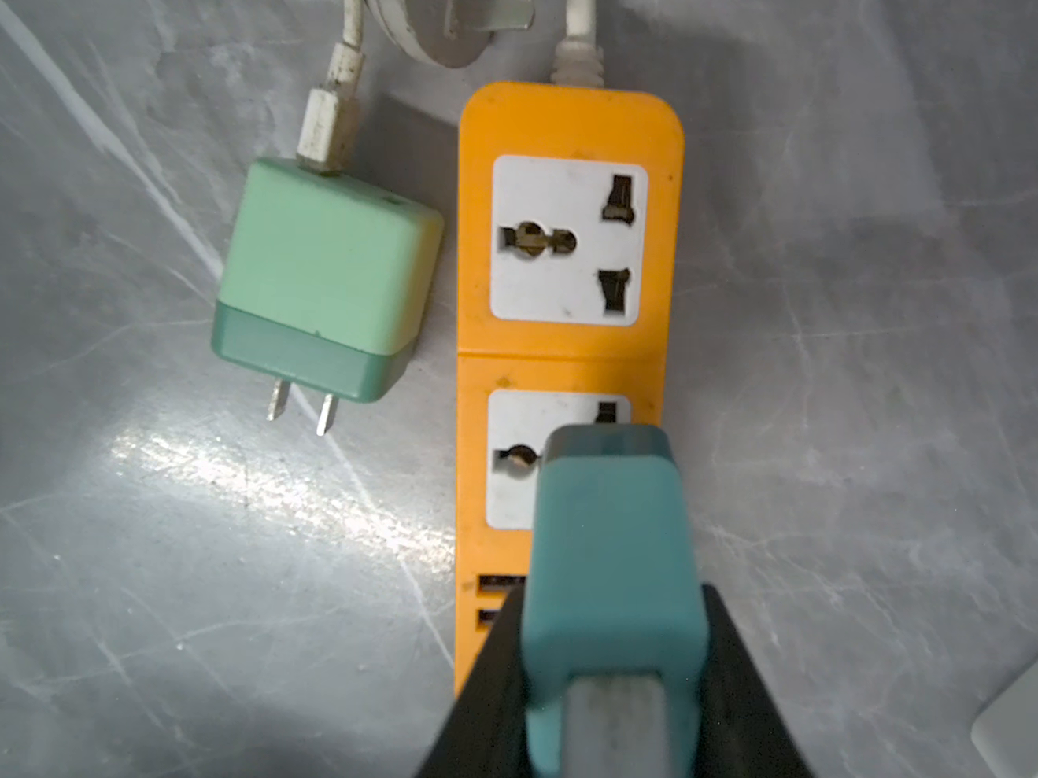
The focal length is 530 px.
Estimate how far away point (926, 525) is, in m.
0.175
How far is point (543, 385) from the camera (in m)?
0.126
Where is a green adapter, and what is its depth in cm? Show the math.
Position in the image: (334, 245)
Opposite edges: (301, 384), (350, 178)
Size in pixels = sqrt((350 - 301)^2 + (384 - 178)^2) = 212 px
Actual size ≈ 4.8 cm
Distance = focal length * actual size / size in pixels = 530 * 4.8 / 212 = 12.0 cm
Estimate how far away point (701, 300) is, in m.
0.156
